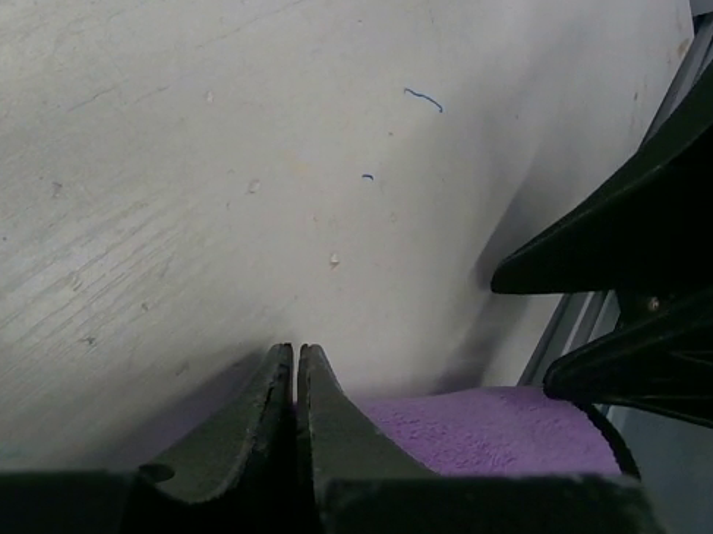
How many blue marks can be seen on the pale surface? There are two blue marks on it.
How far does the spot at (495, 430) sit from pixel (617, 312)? 20.9 cm
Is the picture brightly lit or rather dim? It's rather dim, with soft shadows falling across the pale surface.
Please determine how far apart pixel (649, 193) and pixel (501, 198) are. 5.9 cm
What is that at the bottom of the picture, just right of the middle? It's something purple with a soft, fuzzy-looking texture and a dark edge, perhaps a piece of cloth.
